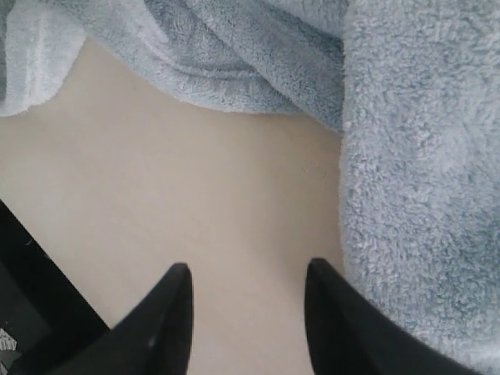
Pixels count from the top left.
range to the towel at x=412, y=76 from gripper tips ... 10.4cm.
